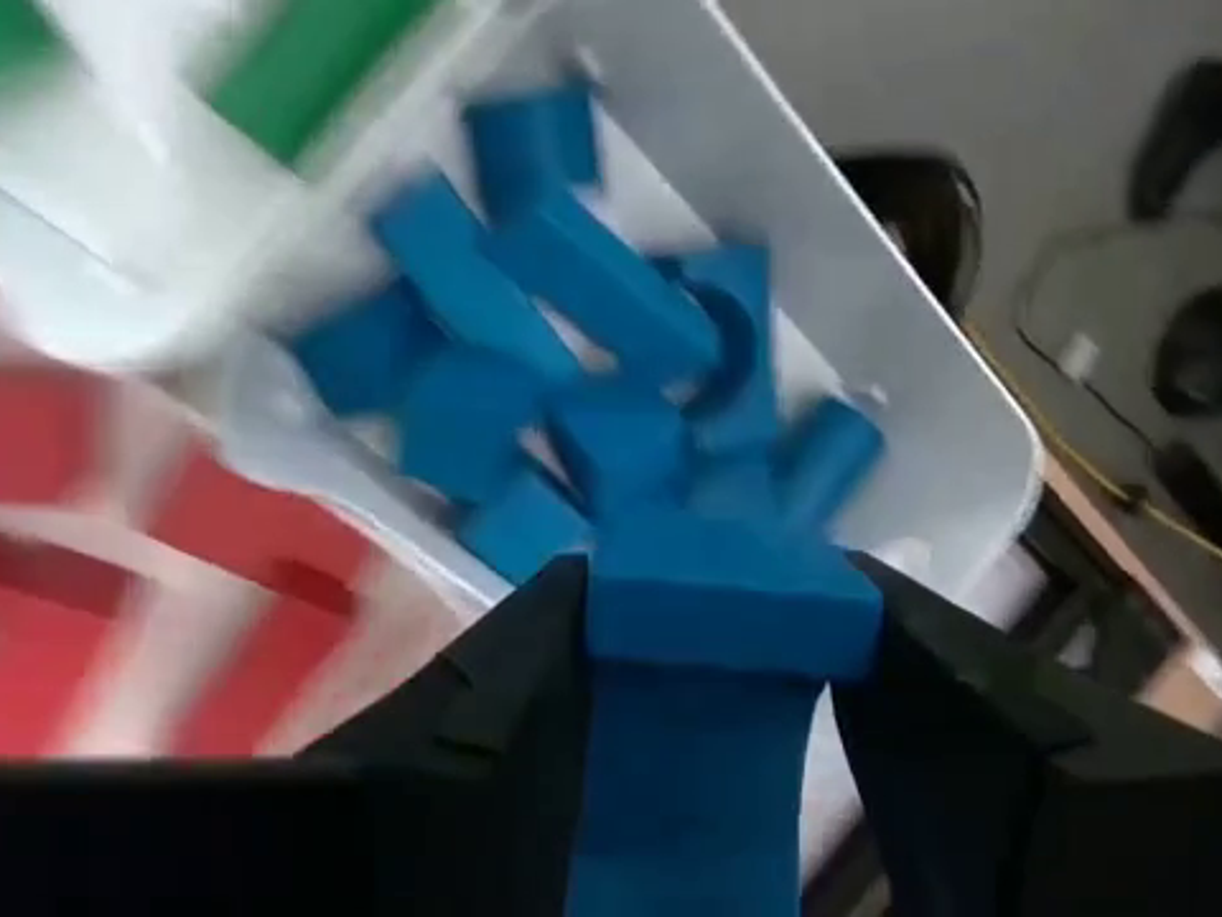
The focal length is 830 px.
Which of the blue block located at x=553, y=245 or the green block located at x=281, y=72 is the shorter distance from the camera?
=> Going with the green block.
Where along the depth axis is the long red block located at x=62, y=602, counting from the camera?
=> I'd estimate 20.8 cm.
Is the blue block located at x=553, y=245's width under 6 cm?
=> yes
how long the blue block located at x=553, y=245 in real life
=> Roughly 7.2 cm at its longest.
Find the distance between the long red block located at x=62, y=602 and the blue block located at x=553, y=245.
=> Straight line: 15.6 cm.
